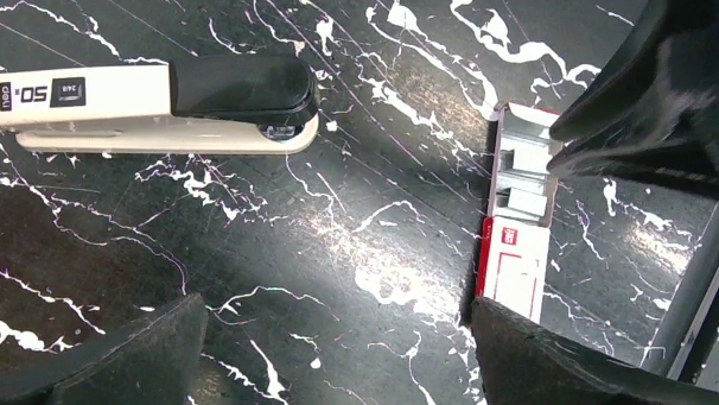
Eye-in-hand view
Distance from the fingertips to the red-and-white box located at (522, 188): 18.8 cm.
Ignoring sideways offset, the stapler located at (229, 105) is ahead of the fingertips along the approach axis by 9.6 cm.
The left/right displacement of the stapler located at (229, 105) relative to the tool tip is 4.8 cm to the left.
